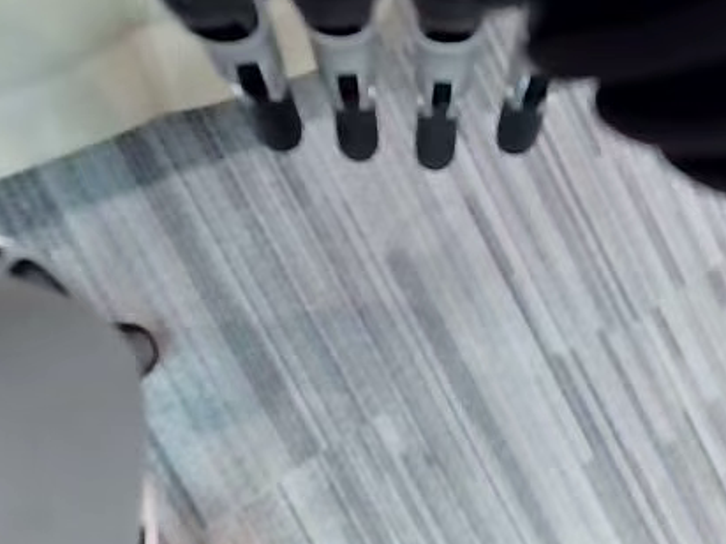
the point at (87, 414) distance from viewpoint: 168 mm.
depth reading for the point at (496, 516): 660 mm.
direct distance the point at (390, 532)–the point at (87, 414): 547 mm.
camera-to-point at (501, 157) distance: 712 mm.
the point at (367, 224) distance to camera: 662 mm.
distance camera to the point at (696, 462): 728 mm.
